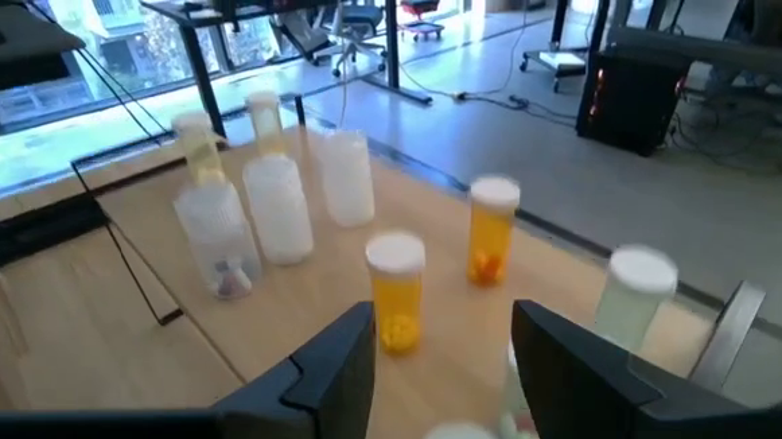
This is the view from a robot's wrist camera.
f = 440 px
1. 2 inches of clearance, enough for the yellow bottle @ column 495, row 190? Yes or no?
Yes
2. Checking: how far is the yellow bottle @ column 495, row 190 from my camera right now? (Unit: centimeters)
22.6
